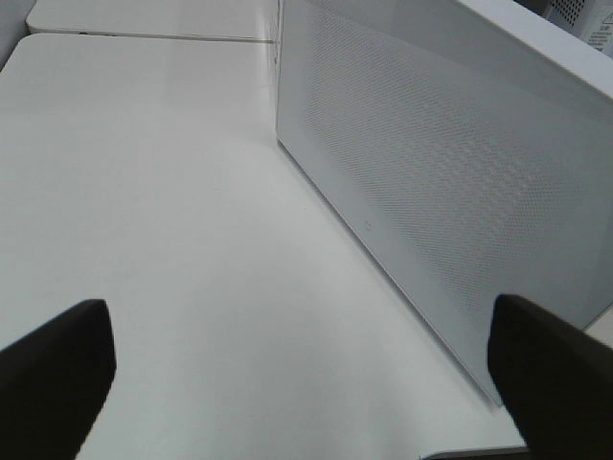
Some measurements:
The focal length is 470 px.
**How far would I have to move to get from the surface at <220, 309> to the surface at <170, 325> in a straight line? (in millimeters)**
About 42 mm.

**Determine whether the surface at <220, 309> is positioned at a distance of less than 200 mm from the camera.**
no

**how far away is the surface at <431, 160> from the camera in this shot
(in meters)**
About 0.326 m.

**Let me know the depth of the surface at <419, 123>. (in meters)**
Around 0.325 m.

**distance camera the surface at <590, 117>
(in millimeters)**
Close to 222 mm.

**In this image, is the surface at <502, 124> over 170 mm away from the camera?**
yes

